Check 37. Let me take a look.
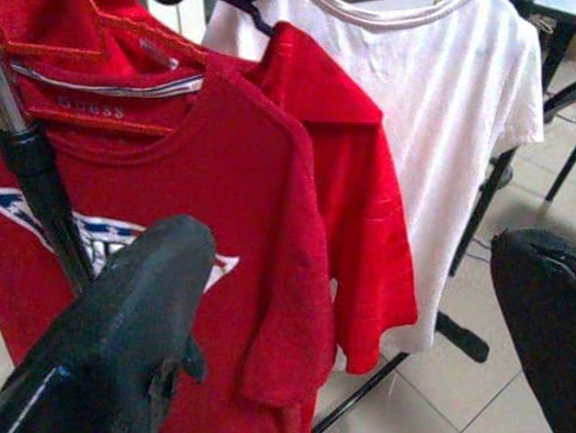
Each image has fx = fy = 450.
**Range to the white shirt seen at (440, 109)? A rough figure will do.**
Around 21 inches.

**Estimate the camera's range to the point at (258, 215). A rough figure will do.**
It's 14 inches away.

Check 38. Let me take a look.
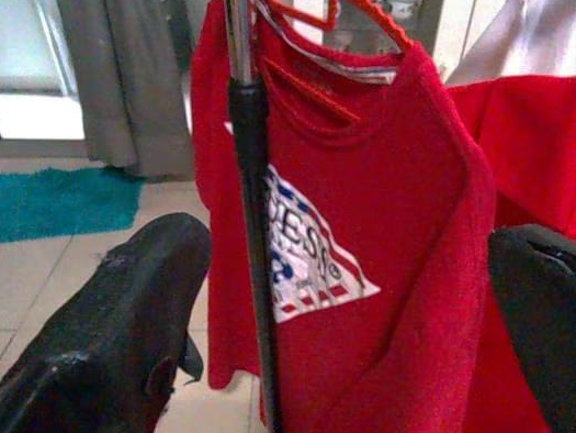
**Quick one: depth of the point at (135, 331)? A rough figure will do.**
Estimated at 3 inches.

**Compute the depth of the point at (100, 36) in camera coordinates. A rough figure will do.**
45 inches.

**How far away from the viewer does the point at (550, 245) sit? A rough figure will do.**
About 3 inches from the camera.

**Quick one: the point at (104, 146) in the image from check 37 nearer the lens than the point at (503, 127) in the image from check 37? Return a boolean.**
true

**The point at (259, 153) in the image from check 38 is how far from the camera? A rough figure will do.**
Around 14 inches.

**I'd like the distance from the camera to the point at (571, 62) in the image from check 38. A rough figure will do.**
It's 15 inches away.

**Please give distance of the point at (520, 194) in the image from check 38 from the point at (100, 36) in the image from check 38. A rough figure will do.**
~46 inches

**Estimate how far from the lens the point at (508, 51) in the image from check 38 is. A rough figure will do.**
16 inches or so.

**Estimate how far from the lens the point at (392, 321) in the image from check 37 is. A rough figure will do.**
It's roughly 18 inches from the lens.

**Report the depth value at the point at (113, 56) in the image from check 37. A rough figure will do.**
It's about 12 inches away.

